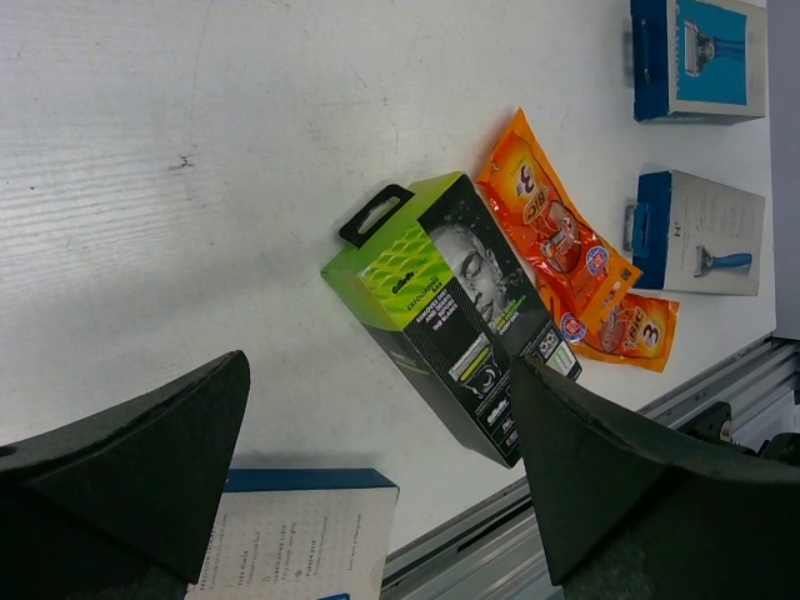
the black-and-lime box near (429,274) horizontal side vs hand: right
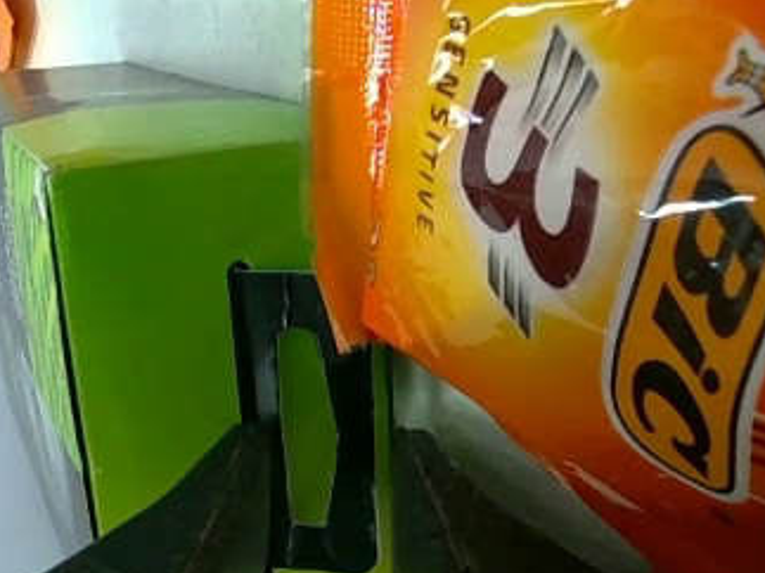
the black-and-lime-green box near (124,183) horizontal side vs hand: left
